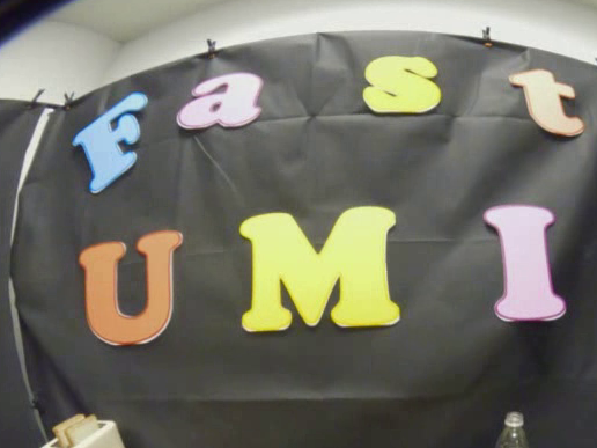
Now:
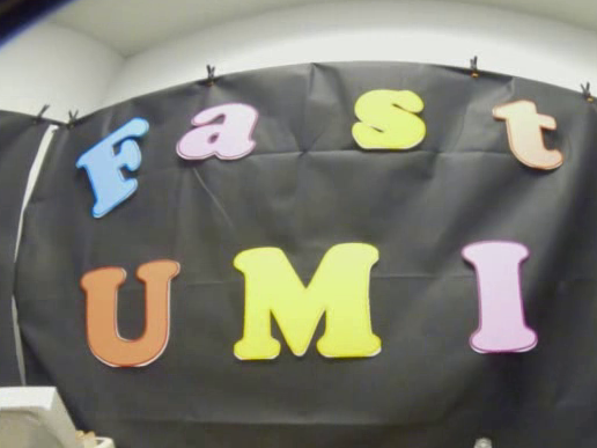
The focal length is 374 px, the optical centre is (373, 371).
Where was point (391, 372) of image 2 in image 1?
[411, 342]
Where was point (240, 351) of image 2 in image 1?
[248, 322]
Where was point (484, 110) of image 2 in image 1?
[500, 77]
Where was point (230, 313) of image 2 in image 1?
[237, 282]
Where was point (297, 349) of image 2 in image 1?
[310, 318]
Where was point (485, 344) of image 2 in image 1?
[511, 312]
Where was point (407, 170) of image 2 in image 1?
[423, 134]
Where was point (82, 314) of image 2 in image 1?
[81, 292]
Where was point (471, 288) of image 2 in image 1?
[495, 253]
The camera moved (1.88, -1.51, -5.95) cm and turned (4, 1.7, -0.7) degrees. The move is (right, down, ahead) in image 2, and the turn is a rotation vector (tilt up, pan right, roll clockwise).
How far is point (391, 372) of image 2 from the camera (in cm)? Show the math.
Match in image 1: (411, 342)
Lens distortion: small
Without the rotation = (411, 342) rotated by (-4, -1.7, 0.7) degrees = (400, 369)
Disparity in x = 400 - 391 = 9 px, too small to triangulate
Depth ≈ 88.6 cm
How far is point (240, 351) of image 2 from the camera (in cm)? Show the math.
Match in image 1: (248, 322)
Lens distortion: too large to triangulate
Depth ≈ 87.6 cm
